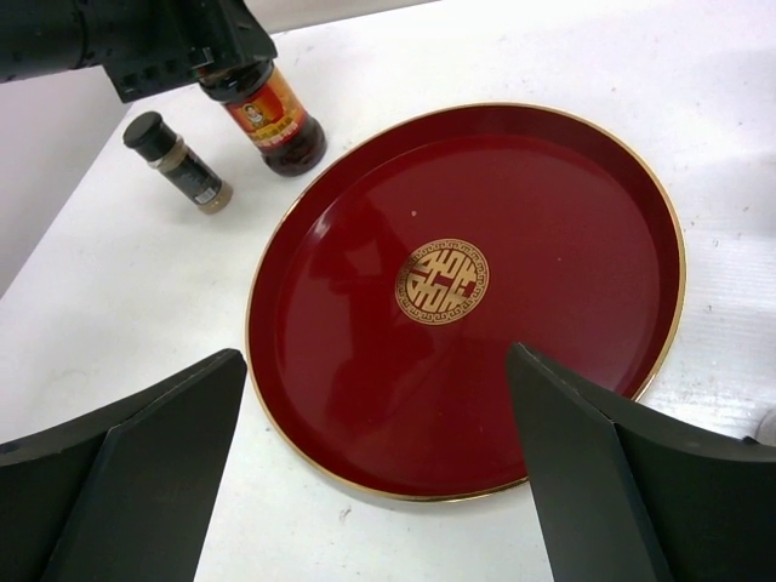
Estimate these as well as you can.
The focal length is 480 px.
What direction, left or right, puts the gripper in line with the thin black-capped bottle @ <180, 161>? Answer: left
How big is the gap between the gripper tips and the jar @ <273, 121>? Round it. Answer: 33 cm
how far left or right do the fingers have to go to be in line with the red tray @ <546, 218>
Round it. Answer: right 12 cm
